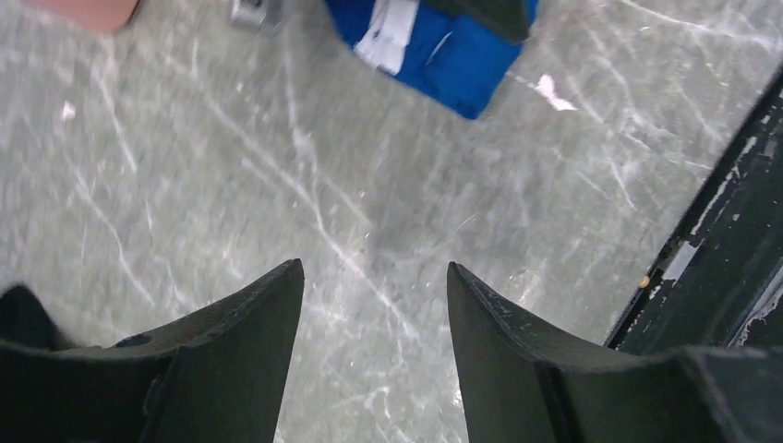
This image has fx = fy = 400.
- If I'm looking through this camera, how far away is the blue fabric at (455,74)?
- 25.5 centimetres
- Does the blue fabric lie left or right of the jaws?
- Right
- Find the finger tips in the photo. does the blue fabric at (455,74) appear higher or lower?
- Higher
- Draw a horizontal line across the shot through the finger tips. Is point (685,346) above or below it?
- Below
